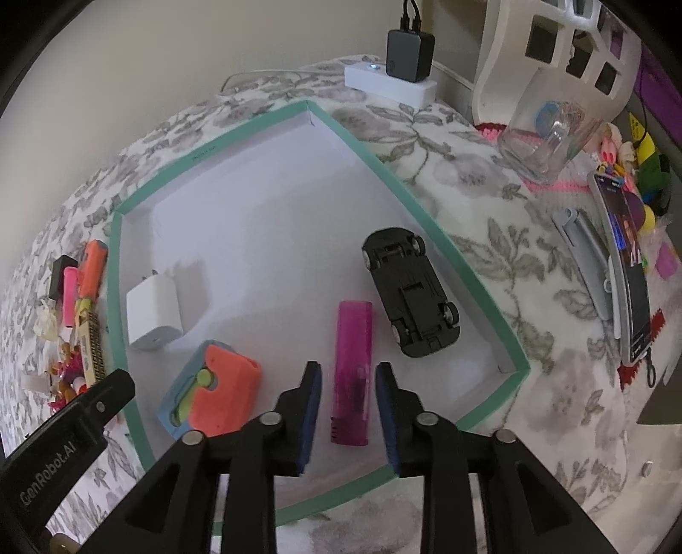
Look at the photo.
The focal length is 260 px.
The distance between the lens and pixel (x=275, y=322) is 157 millimetres.
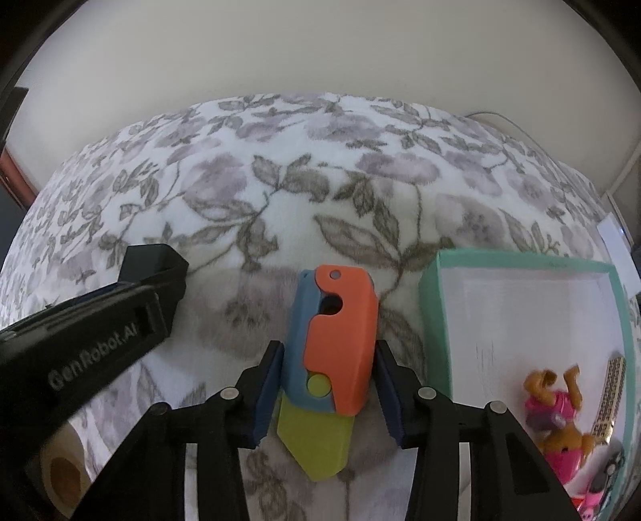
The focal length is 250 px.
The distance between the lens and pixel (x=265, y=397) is 80 millimetres.
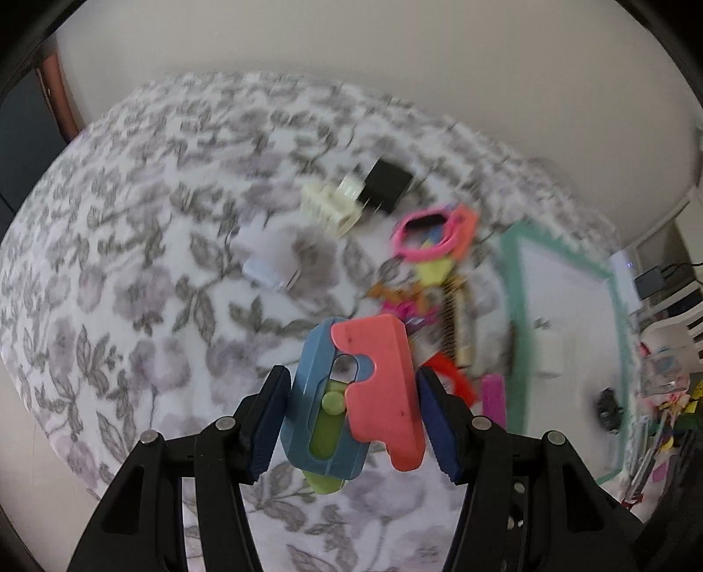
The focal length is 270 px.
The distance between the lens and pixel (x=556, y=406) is 208 millimetres.
